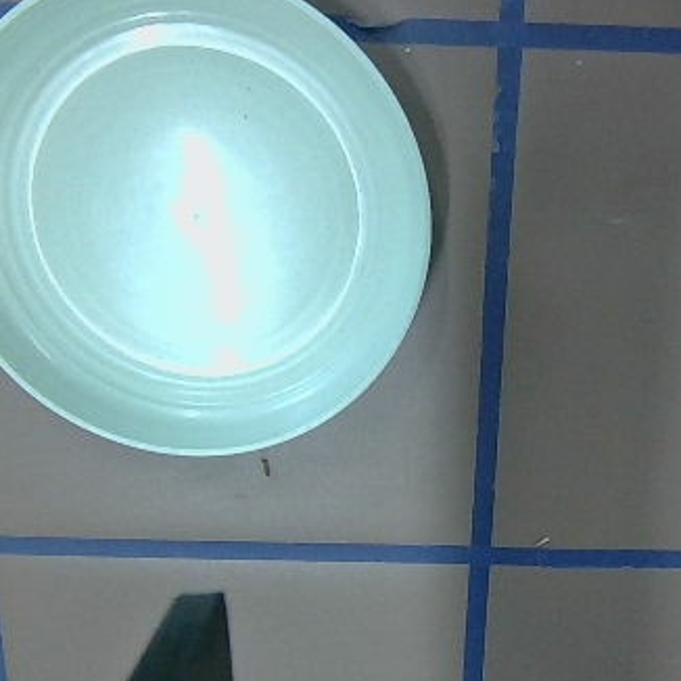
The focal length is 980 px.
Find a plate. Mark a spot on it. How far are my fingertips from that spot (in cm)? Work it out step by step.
Where the fingertips would meet: pixel (521, 610), depth ~ 15.9 cm
Plate: pixel (180, 193), depth ~ 40.0 cm
Forward = object depth - fingertip depth = 40.0 - 15.9 = 24.1 cm
Right of the fingertips ~ -12.2 cm
Down from the fingertips ~ -11.2 cm
Distance = sqrt(forward**2 + right**2 + down**2) = sqrt(24.1**2 + (-12.2)**2 + (-11.2)**2) = 29.2 cm
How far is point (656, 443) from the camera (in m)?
0.45
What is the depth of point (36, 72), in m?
0.38
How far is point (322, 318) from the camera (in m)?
0.42
